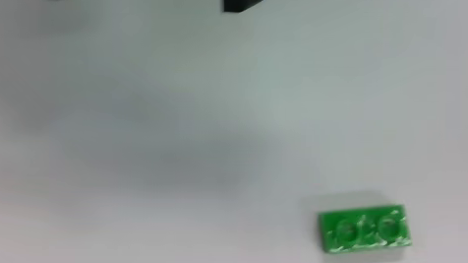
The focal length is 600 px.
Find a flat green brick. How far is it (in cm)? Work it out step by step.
Position in the image: (364, 231)
Edges: (319, 233), (407, 224)
Span in the image = sqrt((407 - 319)**2 + (233 - 224)**2) = 88 px
True span ~ 3.3 cm
Distance from the camera = focal length * true span / span in the image = 600 * 3.3 / 88 = 22.5 cm
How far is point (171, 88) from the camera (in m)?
0.261
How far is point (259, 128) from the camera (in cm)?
25.3
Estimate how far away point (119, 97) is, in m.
0.262
